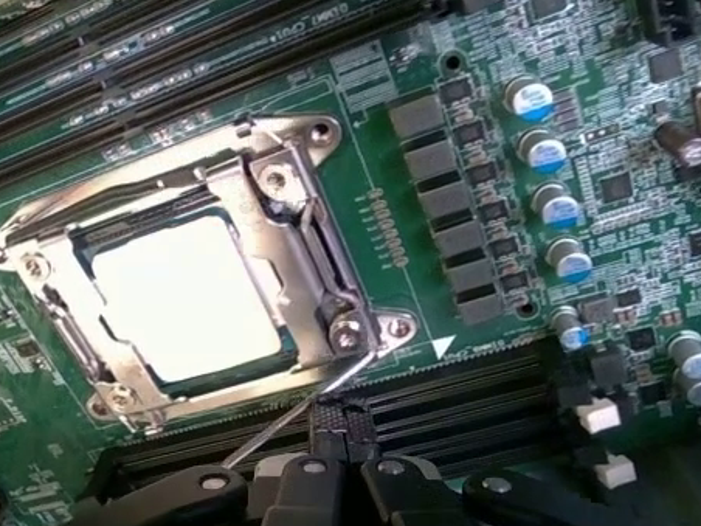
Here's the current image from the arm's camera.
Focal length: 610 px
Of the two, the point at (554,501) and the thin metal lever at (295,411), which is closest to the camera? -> the point at (554,501)
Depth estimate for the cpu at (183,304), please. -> ~153 millimetres
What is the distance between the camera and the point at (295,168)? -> ~139 millimetres
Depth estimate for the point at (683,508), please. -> ~168 millimetres
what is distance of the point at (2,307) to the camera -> ~165 millimetres
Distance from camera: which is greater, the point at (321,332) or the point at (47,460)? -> the point at (47,460)
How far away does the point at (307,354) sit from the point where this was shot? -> ~159 millimetres
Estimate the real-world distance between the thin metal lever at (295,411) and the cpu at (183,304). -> ~46 millimetres
